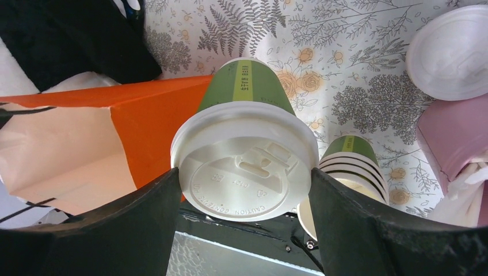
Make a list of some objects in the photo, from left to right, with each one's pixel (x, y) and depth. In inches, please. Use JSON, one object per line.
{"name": "black cloth", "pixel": [53, 41], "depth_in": 16.9}
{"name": "white plastic lid", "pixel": [238, 161], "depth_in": 5.1}
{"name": "white plastic lid", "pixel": [447, 60], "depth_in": 10.5}
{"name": "pink tissue box", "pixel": [450, 134], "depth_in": 9.3}

